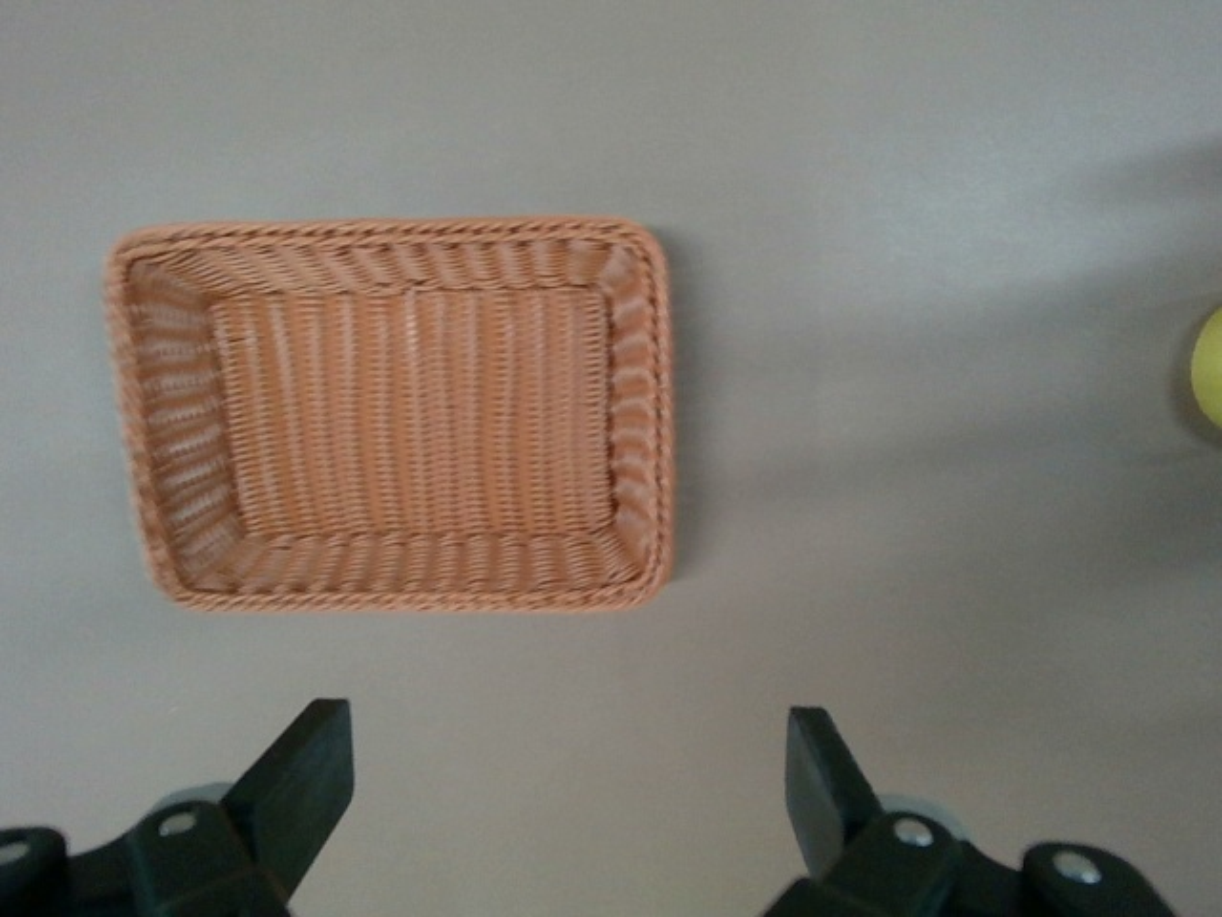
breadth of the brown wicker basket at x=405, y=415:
24.5 cm
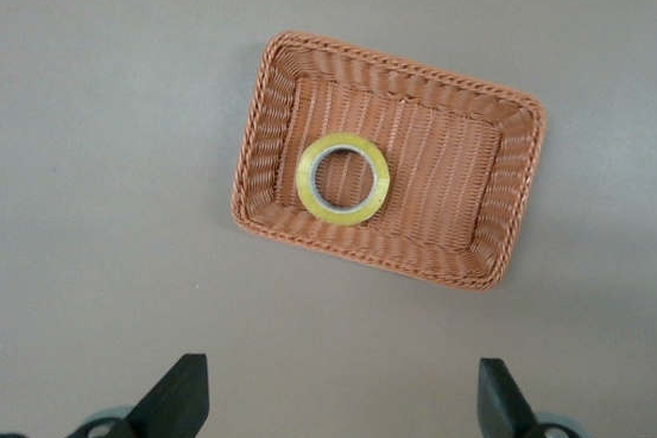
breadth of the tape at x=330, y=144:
11.7 cm
